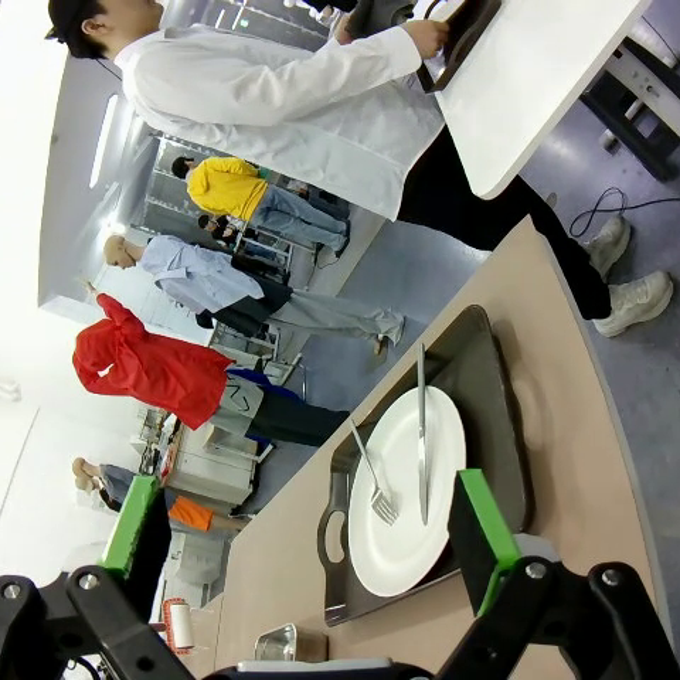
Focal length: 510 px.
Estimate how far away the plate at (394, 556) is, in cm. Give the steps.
True size: about 25.6 cm
Edges: (380, 596), (429, 387)
Size in pixels = sqrt((429 - 380)^2 + (596 - 387)^2) = 215 px
Depth = focal length * true size / size in pixels = 510 * 25.6 / 215 = 60.7 cm
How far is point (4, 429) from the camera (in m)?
4.370
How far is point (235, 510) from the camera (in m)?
4.790
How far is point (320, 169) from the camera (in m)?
1.000
